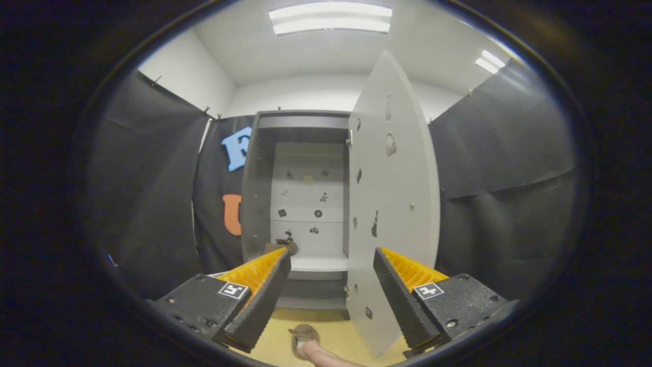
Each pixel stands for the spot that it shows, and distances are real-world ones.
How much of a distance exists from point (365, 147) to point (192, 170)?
1.209 meters

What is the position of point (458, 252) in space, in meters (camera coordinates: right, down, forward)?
(0.881, 0.494, 0.824)

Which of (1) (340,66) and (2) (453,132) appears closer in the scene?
(2) (453,132)

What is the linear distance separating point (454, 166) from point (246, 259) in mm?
1314

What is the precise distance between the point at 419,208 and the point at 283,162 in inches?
30.73

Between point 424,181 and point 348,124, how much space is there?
1.704 ft

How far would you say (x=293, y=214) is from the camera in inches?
30.94

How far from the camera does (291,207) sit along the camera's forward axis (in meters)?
0.793

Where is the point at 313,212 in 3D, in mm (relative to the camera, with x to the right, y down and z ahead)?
(-85, 123, 798)

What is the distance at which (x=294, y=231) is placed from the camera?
769 millimetres

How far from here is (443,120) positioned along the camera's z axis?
967 mm

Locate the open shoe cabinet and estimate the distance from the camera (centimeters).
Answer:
(305, 204), 80.4 centimeters

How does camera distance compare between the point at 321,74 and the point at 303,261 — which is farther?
the point at 321,74

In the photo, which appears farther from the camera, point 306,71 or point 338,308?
point 306,71

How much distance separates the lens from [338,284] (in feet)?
2.243

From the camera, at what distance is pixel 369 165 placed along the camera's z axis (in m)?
0.369

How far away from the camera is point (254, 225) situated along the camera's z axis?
0.557 meters

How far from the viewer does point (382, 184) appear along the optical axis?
0.289 metres
